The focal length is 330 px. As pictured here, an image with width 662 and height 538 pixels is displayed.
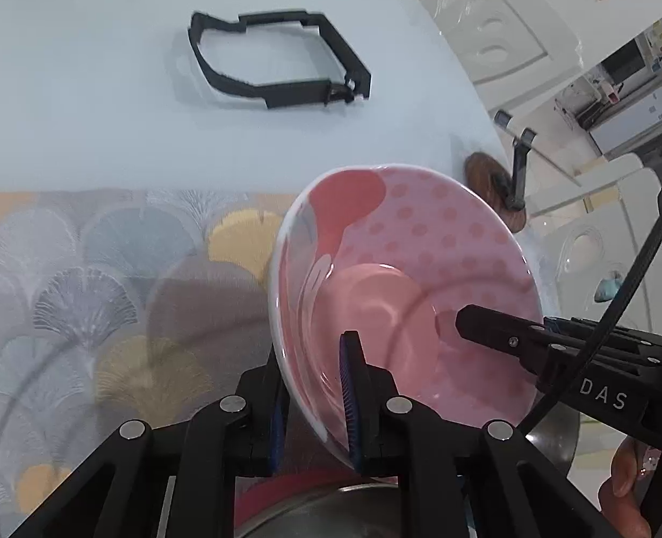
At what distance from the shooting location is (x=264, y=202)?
179 millimetres

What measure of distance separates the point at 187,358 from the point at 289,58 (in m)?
0.24

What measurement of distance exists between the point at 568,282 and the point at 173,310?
17.00 inches

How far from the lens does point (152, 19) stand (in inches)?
7.42

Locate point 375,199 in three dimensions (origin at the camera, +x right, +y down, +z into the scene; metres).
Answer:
(0.020, -0.031, 0.146)

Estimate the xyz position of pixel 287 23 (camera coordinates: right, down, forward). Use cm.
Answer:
(-3.9, -23.2, 24.7)

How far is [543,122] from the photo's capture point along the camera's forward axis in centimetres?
262.0

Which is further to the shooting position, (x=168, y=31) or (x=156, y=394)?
(x=168, y=31)

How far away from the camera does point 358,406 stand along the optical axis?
0.08 metres

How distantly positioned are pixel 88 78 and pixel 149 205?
12.6cm

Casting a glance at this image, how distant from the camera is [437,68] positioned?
34.0cm

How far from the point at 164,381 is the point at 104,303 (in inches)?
1.84

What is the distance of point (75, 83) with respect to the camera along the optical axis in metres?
0.15

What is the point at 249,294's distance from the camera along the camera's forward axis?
162mm

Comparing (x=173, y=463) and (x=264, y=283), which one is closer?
(x=173, y=463)

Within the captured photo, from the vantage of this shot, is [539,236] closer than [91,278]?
No

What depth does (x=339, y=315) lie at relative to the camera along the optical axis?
16.4cm

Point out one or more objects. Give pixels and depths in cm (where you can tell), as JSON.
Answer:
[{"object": "fan-patterned placemat", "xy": [50, 274], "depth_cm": 11.7}, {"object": "white table", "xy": [50, 59]}, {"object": "pink bowl", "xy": [404, 285], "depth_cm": 17.9}]
